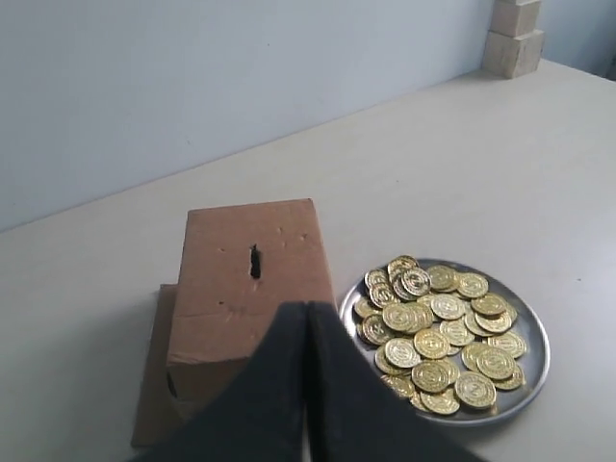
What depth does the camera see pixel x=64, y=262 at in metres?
0.607 metres
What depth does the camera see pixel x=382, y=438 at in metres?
0.064 metres
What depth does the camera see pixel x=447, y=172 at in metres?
0.717 metres
